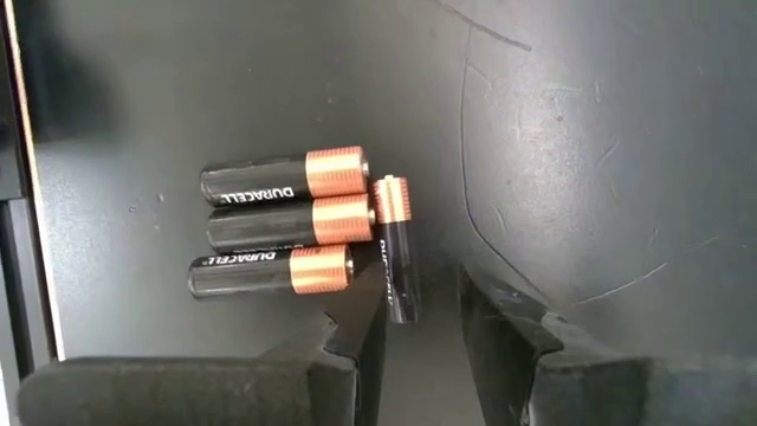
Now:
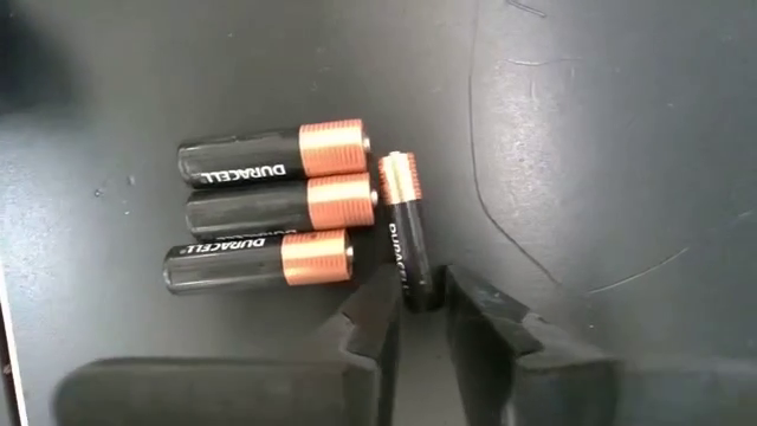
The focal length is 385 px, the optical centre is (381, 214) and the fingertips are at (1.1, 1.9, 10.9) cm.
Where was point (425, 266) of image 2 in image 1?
[409, 280]
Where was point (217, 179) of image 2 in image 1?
[234, 200]
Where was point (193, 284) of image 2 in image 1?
[214, 291]
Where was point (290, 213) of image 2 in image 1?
[297, 230]
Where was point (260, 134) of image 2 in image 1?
[273, 159]
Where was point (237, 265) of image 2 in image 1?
[251, 275]
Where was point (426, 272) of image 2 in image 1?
[409, 285]
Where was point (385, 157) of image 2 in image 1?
[380, 181]
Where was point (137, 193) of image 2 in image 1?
[166, 210]
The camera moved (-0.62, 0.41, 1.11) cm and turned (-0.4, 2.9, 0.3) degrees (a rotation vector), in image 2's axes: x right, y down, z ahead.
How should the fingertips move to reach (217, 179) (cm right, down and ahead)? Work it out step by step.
Same point in image 1: (234, 200)
Lens distortion: small
Without the rotation = (234, 200) rotated by (0.4, -2.9, -0.3) degrees = (211, 198)
Parallax in y = 198 - 179 = 19 px
Pixels from centre = 198 - 214 = -16 px
Depth = (focal length * move down - pixels from centre * move ahead) / parallax = (385 * 0.41 - (-16) * 1.11) / 19 = (157.85 - (-17.76)) / 19 = 175.61 / 19 = 9.2 cm
Right of the camera = (x - centre x) * depth / focal length = (217 - 381) * 9.2 / 385 = -3.9 cm
Down from the camera = (y - centre y) * depth / focal length = (179 - 214) * 9.2 / 385 = -0.8 cm
Offset = (right, down, depth) - fingertips = (-3.9, -0.8, 9.2) - (1.1, 1.9, 10.9) = (-5.0, -2.7, -1.7) cm
Between the fingers? no
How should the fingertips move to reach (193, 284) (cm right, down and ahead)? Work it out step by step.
Same point in image 1: (214, 291)
Lens distortion: small
Without the rotation = (214, 291) rotated by (0.4, -2.9, -0.3) degrees = (191, 291)
Parallax in y = 291 - 284 = 7 px, too small to triangulate
Depth by eye: about 9.8 cm
Right of the camera = (x - centre x) * depth / focal length = (193 - 381) * 9.8 / 385 = -4.8 cm
Down from the camera = (y - centre y) * depth / focal length = (284 - 214) * 9.8 / 385 = 1.8 cm
Offset = (right, down, depth) - fingertips = (-4.8, 1.8, 9.8) - (1.1, 1.9, 10.9) = (-5.9, -0.1, -1.1) cm
Between the fingers? no
